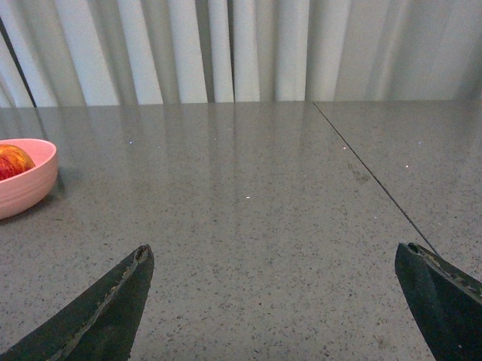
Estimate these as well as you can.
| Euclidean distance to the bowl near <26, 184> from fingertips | 30.0 centimeters. |
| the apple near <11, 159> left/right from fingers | Left by 25.9 centimeters. |
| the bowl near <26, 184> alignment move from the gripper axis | Left by 22.5 centimeters; down by 8.0 centimeters. |
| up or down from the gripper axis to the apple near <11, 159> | Down. |
